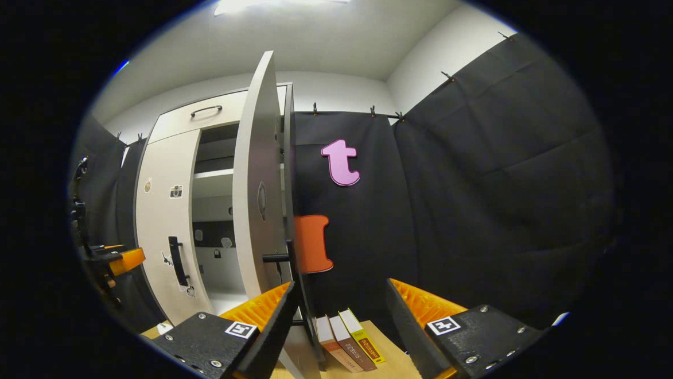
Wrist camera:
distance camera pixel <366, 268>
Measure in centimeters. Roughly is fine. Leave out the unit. 85
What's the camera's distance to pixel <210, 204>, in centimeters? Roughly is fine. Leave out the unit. 66
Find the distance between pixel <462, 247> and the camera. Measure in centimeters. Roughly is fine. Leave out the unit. 64
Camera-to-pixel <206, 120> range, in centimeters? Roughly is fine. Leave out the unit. 43
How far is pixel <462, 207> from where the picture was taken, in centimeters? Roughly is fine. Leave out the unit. 68
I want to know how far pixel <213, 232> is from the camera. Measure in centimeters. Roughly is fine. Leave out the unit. 63
